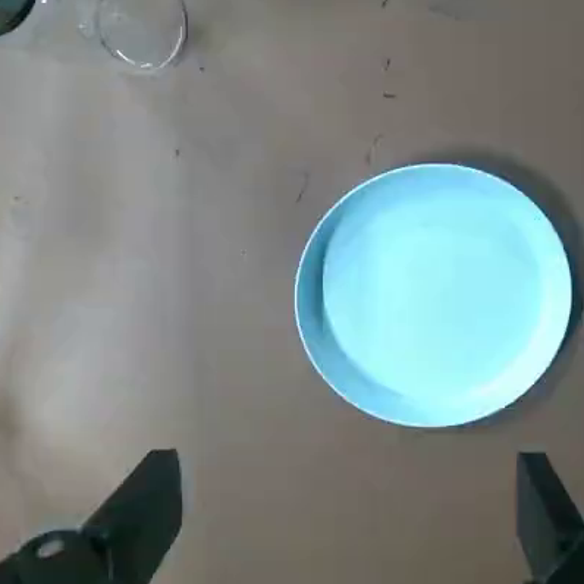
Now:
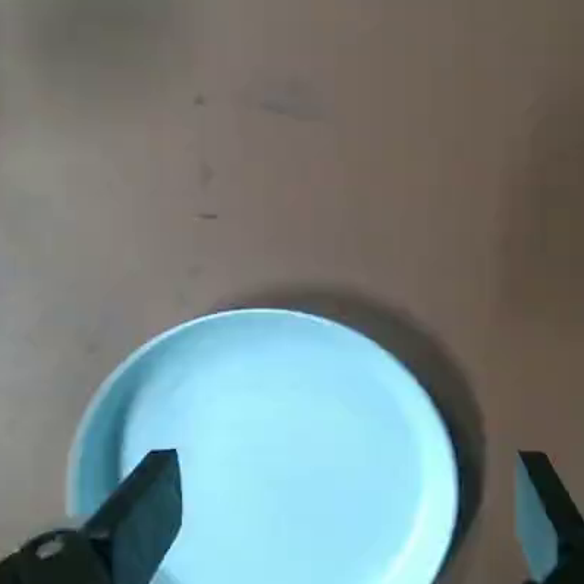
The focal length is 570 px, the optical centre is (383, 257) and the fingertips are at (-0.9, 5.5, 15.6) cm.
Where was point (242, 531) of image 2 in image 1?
[410, 328]
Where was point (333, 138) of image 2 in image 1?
[489, 33]
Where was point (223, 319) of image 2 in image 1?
[406, 172]
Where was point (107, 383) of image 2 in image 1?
[320, 223]
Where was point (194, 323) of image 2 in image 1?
[384, 175]
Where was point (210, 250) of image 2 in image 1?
[392, 121]
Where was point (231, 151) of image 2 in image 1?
[407, 45]
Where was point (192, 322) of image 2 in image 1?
[383, 174]
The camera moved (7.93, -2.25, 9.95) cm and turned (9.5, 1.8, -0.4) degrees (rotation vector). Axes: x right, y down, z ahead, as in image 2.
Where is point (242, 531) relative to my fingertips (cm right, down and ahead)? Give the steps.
In image 1: (410, 328)
Lens distortion: small
Corrected for the turn = (410, 328) rotated by (-9.5, -1.8, 0.4) degrees = (392, 427)
Shift in x = 392 - 242 = 150 px
Pixels from centre = 392 - 383 = 9 px
Depth = (focal length · move right - pixels from centre · move ahead) / shift = (570 · 7.93 - 9 · 9.95) / 150 = (4520.1 - 89.55) / 150 = 4430.55 / 150 = 29.5 cm
Right of the camera = (x - centre x) · depth / focal length = (242 - 383) · 29.5 / 570 = -7.3 cm
Down from the camera = (y - centre y) · depth / focal length = (531 - 257) · 29.5 / 570 = 14.2 cm
From the fingertips = (right, down, depth) - fingertips = (-7.3, 14.2, 29.5) - (-0.9, 5.5, 15.6) = (-6.4, 8.7, 13.9) cm
Would closing now pinch that exact spot? no
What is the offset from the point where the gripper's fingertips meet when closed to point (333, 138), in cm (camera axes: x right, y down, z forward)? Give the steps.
In image 1: (489, 33)
Lens distortion: small
Corrected for the turn = (489, 33) rotated by (-9.5, -1.8, 0.4) degrees = (467, 138)
Shift in x = 467 - 333 = 134 px
Pixels from centre = 467 - 383 = 84 px
Depth = (focal length · move right - pixels from centre · move ahead) / shift = (570 · 7.93 - 84 · 9.95) / 134 = (4520.1 - 835.8) / 134 = 3684.3 / 134 = 27.5 cm
Right of the camera = (x - centre x) · depth / focal length = (333 - 383) · 27.5 / 570 = -2.4 cm
Down from the camera = (y - centre y) · depth / focal length = (138 - 257) · 27.5 / 570 = -5.7 cm
From the fingertips = (right, down, depth) - fingertips = (-2.4, -5.7, 27.5) - (-0.9, 5.5, 15.6) = (-1.5, -11.2, 11.9) cm
Would closing now pinch that exact spot? no
